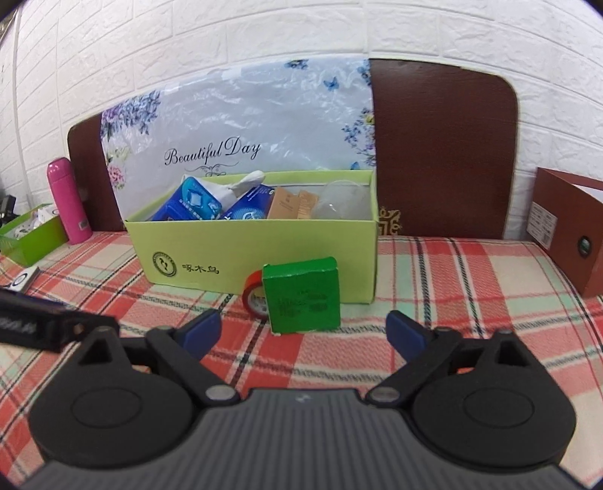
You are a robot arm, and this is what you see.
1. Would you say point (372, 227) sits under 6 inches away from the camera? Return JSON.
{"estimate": false}
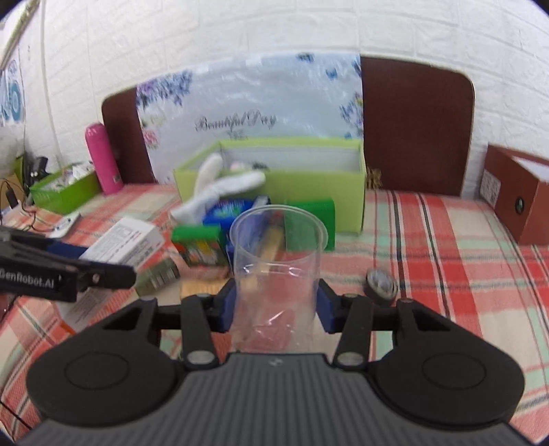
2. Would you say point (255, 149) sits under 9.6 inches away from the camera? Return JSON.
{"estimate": false}
